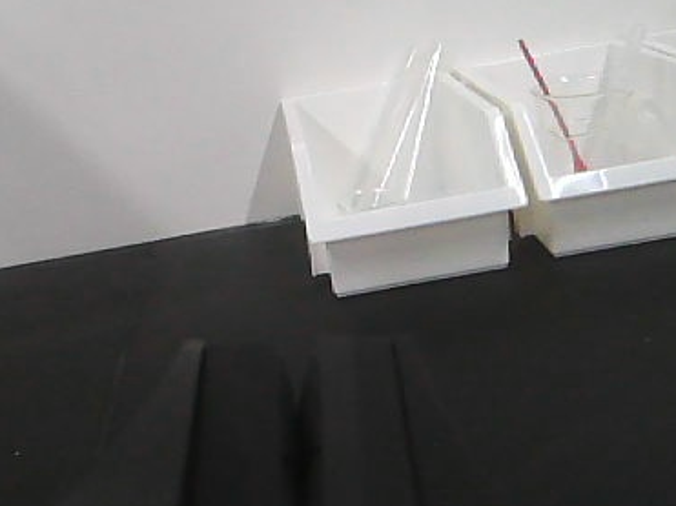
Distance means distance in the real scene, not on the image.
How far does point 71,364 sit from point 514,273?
1.046 ft

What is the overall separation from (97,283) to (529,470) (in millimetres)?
436

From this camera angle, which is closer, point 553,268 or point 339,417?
point 339,417

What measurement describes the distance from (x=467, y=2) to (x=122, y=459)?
77.2cm

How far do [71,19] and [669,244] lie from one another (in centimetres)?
52.3

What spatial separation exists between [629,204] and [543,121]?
15.5 centimetres

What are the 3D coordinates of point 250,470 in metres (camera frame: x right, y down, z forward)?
(-0.009, 0.021, 0.091)

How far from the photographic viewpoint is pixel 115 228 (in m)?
0.841

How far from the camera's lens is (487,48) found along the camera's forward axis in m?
0.825

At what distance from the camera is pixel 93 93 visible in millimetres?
796

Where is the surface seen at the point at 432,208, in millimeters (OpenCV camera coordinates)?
(66, -31, 626)

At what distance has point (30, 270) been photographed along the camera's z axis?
2.680 feet

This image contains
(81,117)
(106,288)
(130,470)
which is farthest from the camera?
(81,117)

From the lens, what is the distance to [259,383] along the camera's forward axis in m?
0.106

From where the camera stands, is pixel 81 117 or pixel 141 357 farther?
pixel 81 117

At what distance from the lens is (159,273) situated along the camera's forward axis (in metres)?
0.760

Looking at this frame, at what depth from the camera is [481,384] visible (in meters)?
0.528

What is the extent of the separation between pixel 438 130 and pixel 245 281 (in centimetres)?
21.5

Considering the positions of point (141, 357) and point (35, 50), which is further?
point (35, 50)

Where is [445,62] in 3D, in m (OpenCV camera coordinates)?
(0.100, -0.176, 0.825)

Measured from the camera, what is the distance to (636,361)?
20.81 inches

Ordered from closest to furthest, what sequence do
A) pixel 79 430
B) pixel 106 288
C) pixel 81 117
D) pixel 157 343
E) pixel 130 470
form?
pixel 130 470 < pixel 79 430 < pixel 157 343 < pixel 106 288 < pixel 81 117

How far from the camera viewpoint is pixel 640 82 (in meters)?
0.776
